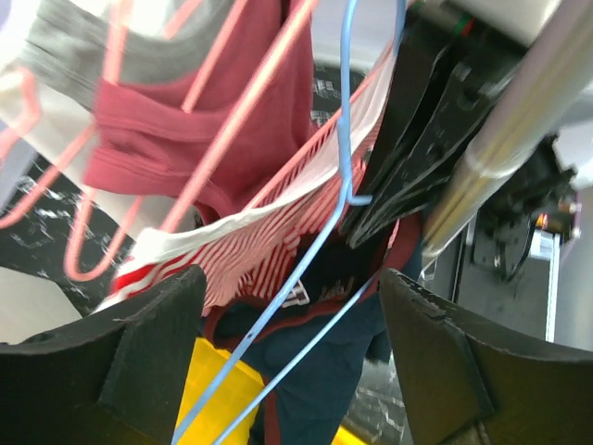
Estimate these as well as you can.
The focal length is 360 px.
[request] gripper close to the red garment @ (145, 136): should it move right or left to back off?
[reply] Right.
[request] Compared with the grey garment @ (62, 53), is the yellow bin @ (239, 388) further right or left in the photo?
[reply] Right.
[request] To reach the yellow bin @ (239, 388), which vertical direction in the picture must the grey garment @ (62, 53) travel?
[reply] Down.
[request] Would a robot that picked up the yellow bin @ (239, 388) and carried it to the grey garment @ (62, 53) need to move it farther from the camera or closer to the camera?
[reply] Closer.
